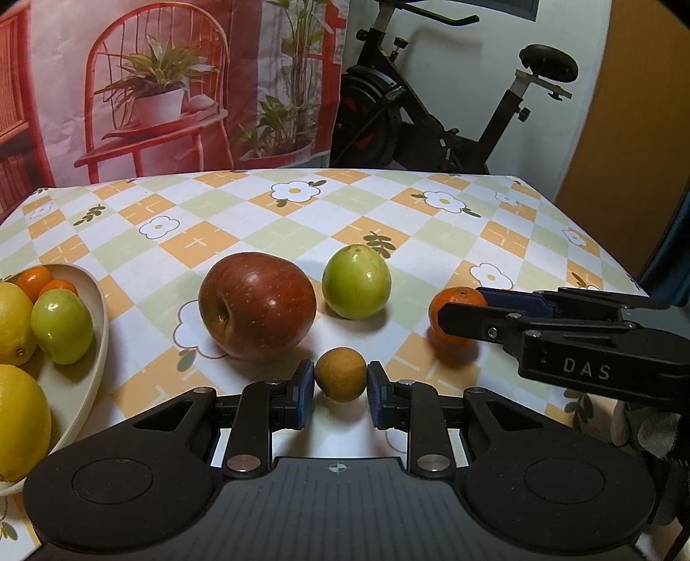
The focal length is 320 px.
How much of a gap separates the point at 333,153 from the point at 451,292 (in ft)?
4.260

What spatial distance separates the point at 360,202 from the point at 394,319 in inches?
6.64

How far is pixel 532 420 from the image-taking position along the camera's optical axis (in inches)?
2.75

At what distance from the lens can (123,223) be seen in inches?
11.03

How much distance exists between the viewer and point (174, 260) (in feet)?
0.804

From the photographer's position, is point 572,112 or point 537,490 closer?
point 537,490

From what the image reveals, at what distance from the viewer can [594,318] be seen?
0.489 ft

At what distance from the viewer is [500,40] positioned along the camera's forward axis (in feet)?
2.843

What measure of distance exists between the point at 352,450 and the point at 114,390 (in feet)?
0.474

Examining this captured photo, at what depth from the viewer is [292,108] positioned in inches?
38.04

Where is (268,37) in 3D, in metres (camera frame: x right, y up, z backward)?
(-0.208, 0.756, -0.721)

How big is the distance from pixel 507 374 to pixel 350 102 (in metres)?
1.267

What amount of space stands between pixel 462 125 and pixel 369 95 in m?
0.426

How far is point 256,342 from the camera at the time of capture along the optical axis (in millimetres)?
156

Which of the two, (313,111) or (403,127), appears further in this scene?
(403,127)

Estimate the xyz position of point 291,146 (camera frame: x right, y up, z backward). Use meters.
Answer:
(-0.169, 0.520, -1.067)

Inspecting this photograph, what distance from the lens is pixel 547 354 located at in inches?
4.15

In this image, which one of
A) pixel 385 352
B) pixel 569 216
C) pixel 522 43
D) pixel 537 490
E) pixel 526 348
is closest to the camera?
pixel 537 490

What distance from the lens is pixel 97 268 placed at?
0.750 feet

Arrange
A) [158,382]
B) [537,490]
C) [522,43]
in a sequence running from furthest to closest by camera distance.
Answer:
[522,43] → [158,382] → [537,490]

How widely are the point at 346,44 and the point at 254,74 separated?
522 millimetres

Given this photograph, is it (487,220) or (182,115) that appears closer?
(487,220)

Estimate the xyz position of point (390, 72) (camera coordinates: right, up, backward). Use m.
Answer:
(0.198, 0.834, -1.007)
